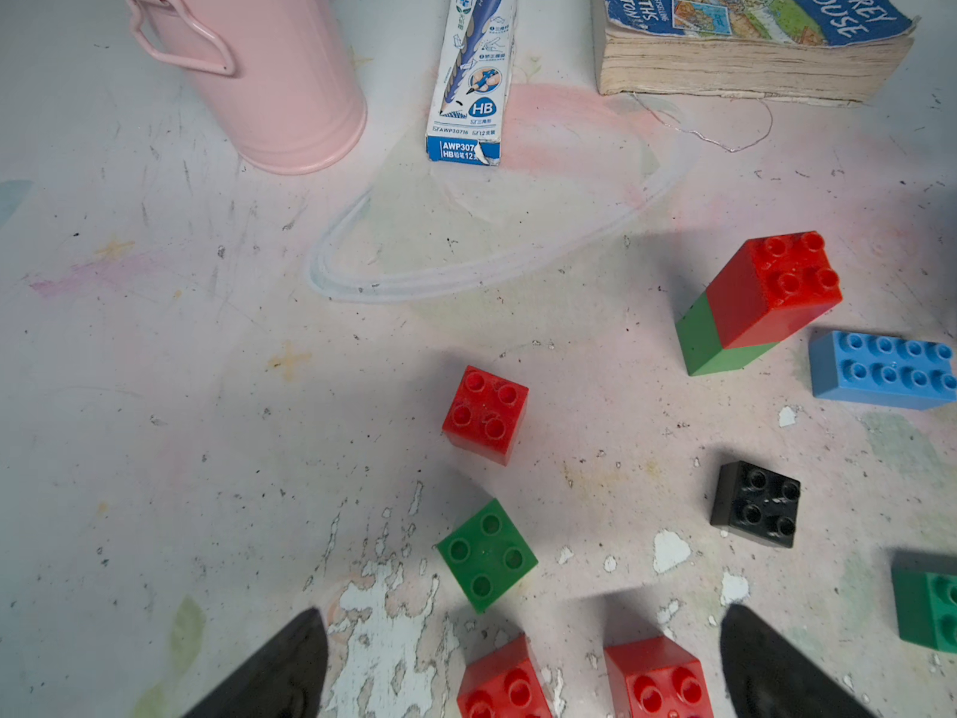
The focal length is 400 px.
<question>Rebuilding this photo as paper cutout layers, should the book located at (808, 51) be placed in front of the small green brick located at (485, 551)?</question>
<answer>No</answer>
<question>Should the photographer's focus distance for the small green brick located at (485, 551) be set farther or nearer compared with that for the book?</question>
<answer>Nearer</answer>
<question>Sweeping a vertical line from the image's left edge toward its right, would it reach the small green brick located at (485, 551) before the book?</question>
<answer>Yes</answer>
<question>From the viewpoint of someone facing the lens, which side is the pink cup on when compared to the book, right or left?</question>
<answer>Right</answer>
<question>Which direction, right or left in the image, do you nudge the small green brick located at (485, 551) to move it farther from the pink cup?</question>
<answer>Right</answer>
